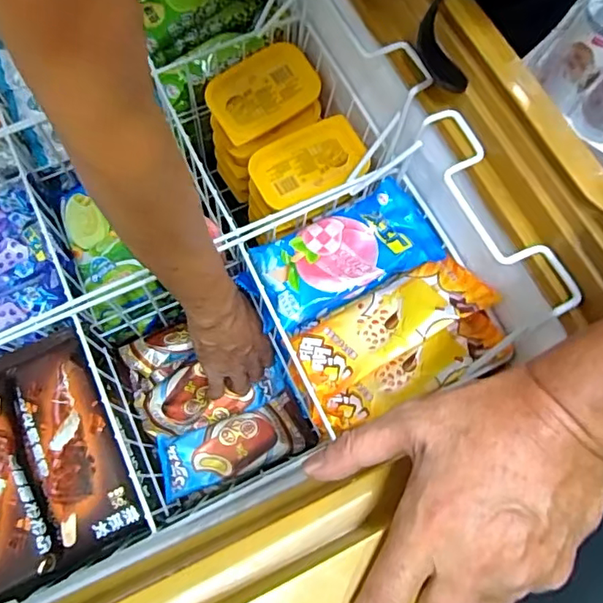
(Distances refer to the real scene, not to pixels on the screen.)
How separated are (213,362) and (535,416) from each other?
35.2 cm

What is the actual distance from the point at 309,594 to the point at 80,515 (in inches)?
10.56

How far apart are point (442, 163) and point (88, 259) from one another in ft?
1.26

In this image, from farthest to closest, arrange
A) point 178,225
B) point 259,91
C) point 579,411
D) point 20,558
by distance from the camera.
point 259,91, point 20,558, point 178,225, point 579,411

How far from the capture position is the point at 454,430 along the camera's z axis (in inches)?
10.66

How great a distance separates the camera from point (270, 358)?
0.61 meters

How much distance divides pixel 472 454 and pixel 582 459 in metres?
0.05

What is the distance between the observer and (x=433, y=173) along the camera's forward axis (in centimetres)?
50.5

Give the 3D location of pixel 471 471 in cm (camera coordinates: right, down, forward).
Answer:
(8.0, 8.1, 25.8)

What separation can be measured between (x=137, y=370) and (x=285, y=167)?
276mm

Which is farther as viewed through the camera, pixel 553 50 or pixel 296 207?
pixel 553 50

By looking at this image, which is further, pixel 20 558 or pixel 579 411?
pixel 20 558

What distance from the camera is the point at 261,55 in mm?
600

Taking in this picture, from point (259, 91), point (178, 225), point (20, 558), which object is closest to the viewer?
point (178, 225)

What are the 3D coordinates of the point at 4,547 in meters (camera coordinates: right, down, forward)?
(-0.256, 0.211, 0.426)

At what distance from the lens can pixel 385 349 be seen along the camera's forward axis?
1.592 ft

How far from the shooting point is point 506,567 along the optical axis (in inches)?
9.70

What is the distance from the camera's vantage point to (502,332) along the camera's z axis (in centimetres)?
48.2

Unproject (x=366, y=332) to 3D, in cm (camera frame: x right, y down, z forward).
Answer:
(5.9, 2.9, 49.7)

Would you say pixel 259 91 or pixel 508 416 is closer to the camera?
pixel 508 416

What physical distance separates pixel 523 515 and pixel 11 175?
24.30 inches

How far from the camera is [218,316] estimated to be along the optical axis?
49.4cm

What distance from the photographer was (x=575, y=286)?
41.0 cm
